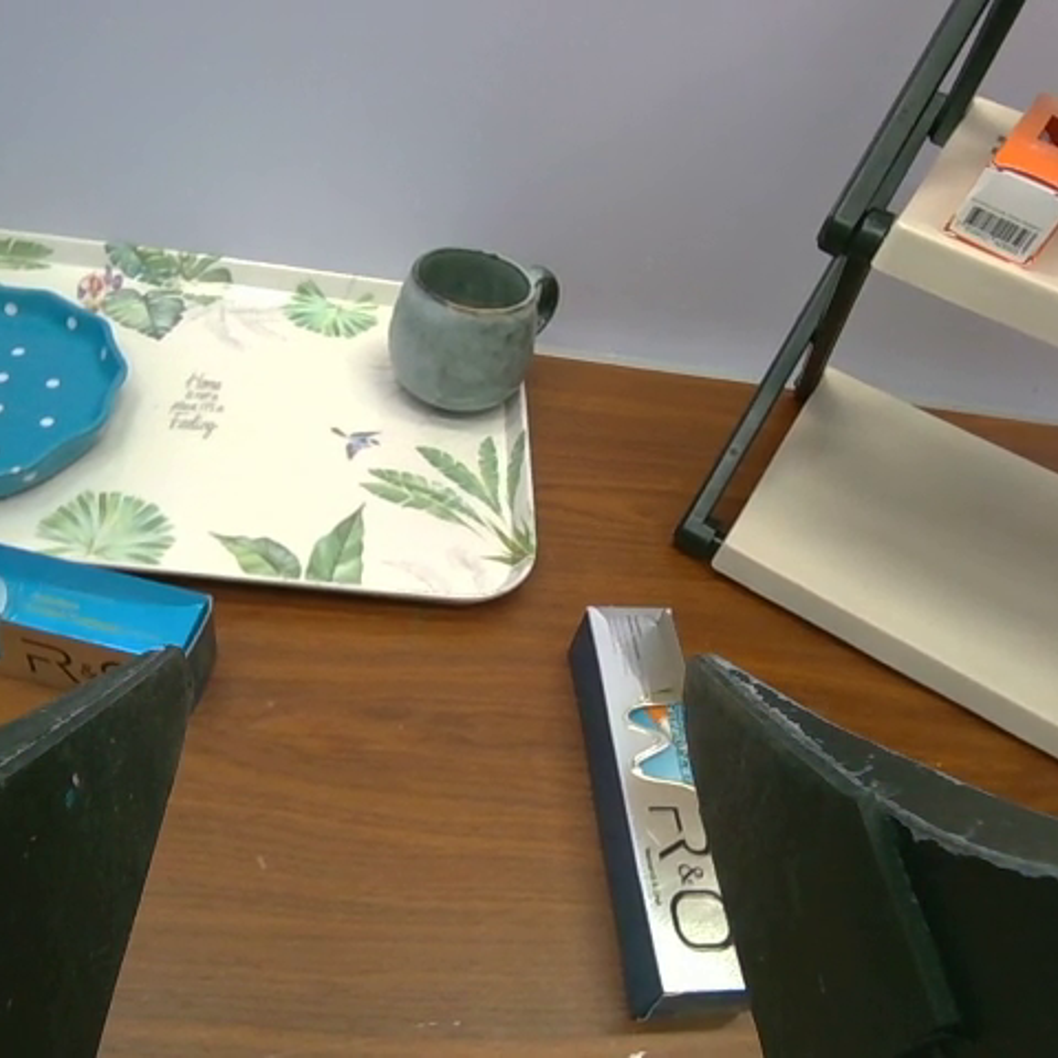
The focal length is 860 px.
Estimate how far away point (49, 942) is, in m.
0.098
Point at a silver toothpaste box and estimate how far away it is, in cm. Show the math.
Location: (627, 655)
Endpoints: (620, 609), (688, 1011)
Size in the image = sqrt((688 - 620)**2 + (1011 - 609)**2) = 408 px
Real size ~ 18.4 cm
Depth = focal length * real size / size in the image = 860 * 18.4 / 408 = 38.8 cm
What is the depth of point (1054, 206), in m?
0.337
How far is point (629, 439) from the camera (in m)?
0.608
